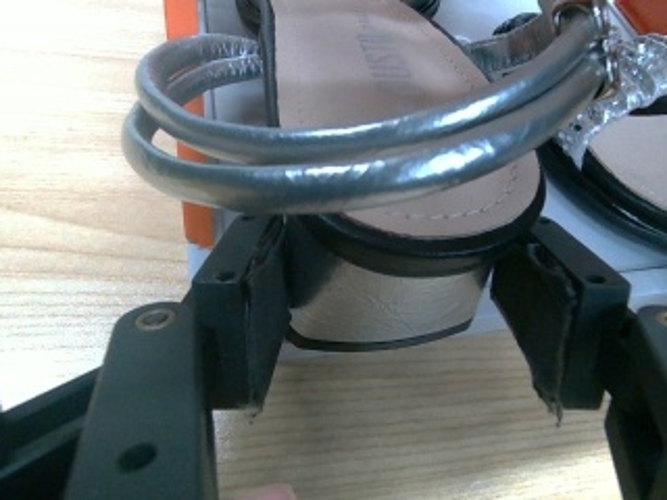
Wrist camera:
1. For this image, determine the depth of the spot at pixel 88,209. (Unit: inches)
Depth: 5.3in.
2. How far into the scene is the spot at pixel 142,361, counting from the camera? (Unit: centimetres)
6.5cm from the camera.
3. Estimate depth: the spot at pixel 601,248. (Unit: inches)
Around 6.1in.
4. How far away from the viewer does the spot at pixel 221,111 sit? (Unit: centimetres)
15.7cm from the camera.
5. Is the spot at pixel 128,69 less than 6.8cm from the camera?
no
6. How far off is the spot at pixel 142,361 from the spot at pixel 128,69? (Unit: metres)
0.138m or so.
